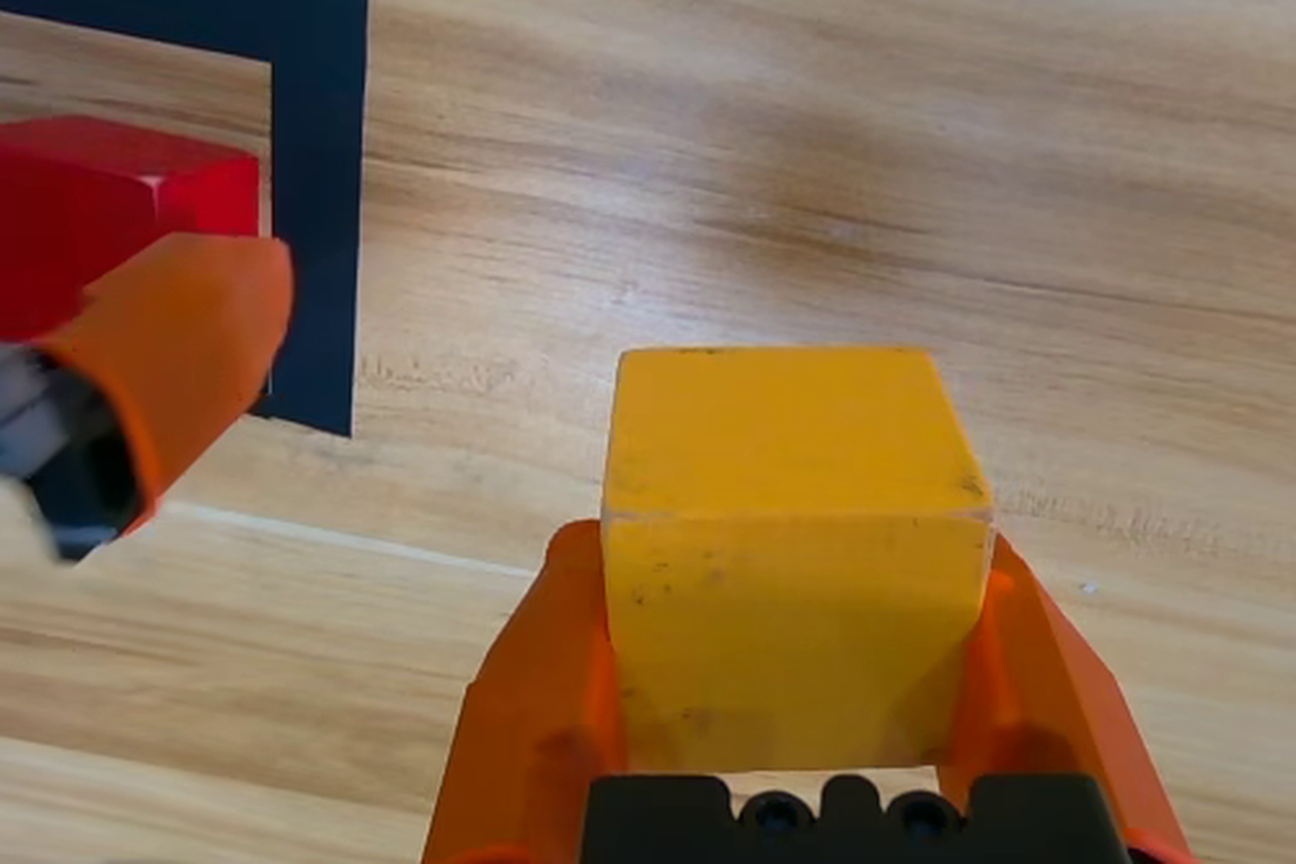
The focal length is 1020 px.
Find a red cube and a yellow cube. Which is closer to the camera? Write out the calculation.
Red cube: pixel (53, 197), depth: about 18.6 cm
Yellow cube: pixel (795, 490), depth: about 11.4 cm
Compare the depths: 11.4 < 18.6
Closer to the camera: yellow cube
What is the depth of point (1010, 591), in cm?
12.4
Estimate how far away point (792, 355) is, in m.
0.135
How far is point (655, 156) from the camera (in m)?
0.215
